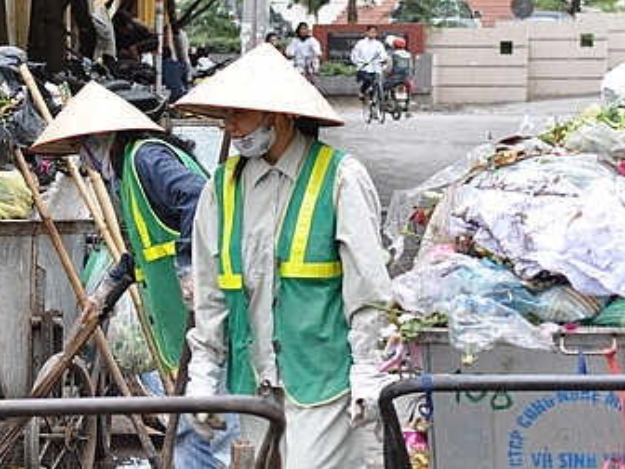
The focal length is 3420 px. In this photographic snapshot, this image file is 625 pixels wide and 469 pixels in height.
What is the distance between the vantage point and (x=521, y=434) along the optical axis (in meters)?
8.20

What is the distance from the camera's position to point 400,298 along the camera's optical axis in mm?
8479

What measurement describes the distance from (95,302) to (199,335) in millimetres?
2465

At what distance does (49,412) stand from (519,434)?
140cm

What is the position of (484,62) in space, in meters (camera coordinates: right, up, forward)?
(3.92, 3.92, 78.13)

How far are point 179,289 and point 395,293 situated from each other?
11.2ft

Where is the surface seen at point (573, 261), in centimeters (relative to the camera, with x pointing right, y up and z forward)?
(63, -6, 825)

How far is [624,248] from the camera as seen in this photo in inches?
324

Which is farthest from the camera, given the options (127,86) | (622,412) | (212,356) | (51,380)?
(127,86)

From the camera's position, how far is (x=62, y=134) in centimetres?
1184

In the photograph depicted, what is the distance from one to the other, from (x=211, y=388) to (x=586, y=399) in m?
2.26

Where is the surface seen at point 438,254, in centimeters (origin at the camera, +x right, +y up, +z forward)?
(32, -5, 875)

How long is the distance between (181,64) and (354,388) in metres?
38.0

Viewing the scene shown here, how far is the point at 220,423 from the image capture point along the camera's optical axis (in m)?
10.6

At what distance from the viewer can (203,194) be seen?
10384mm

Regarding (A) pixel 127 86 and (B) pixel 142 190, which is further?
(A) pixel 127 86

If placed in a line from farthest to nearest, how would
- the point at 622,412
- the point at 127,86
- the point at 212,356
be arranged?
the point at 127,86 > the point at 212,356 > the point at 622,412

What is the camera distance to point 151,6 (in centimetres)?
6765

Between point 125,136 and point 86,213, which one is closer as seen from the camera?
point 125,136

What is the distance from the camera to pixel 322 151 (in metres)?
10.2

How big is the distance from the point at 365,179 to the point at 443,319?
1.80 meters

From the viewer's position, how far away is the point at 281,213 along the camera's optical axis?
396 inches

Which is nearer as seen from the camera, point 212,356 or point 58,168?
point 212,356
